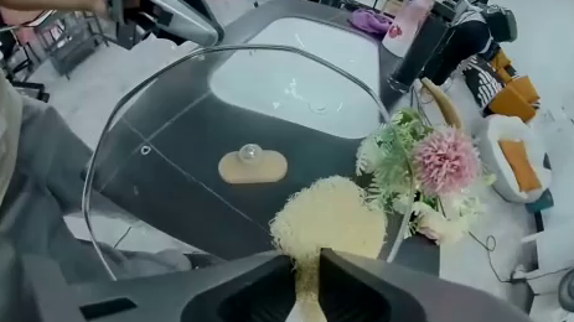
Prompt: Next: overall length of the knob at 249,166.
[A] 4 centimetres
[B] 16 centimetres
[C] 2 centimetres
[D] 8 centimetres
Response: D

